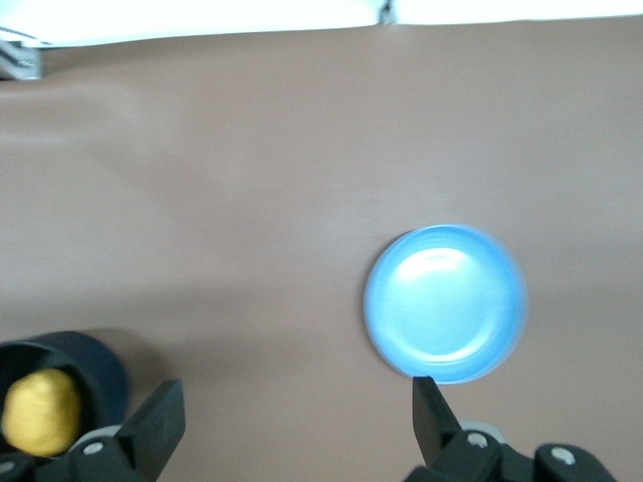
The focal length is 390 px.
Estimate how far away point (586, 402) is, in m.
0.512
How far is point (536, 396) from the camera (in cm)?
50.9
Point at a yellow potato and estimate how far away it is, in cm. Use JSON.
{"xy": [41, 417], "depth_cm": 39.0}
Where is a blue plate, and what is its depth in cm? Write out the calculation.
Position in the image: (445, 296)
Opposite edges: (364, 304), (525, 304)
Apparent size = 525 - 364 = 161 px
Actual size ≈ 20.7 cm
Depth = focal length · actual size / apparent size = 390 · 20.7 / 161 = 50.1 cm
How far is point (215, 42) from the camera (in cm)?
49.8
